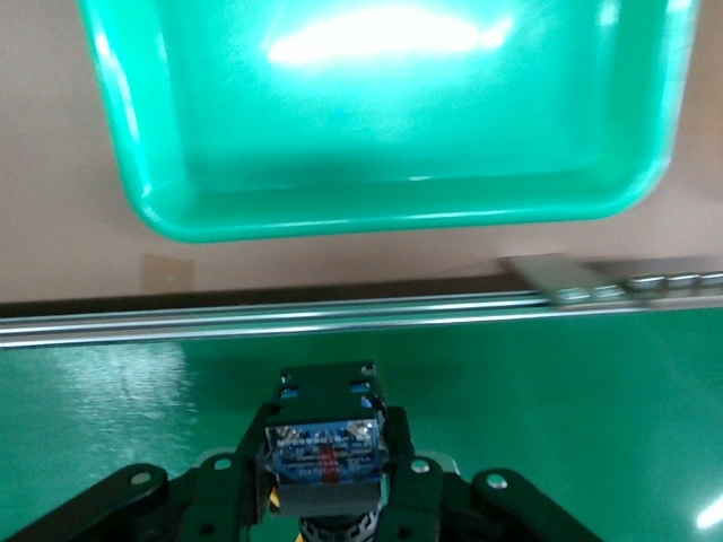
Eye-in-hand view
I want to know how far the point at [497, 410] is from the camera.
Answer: The depth is 19.9 cm.
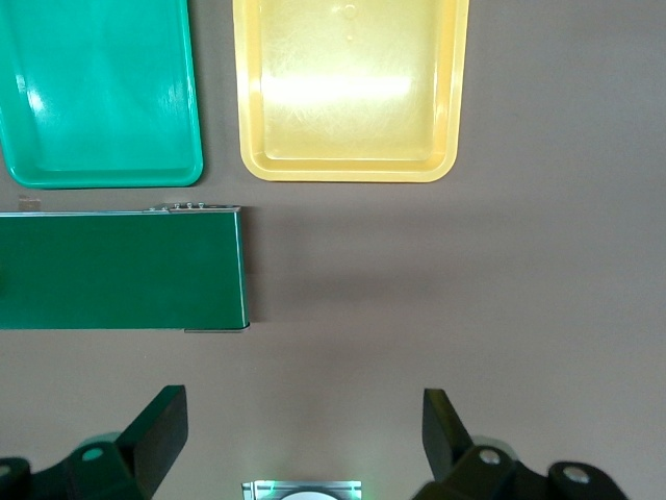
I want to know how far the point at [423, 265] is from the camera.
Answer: The depth is 55.6 cm.
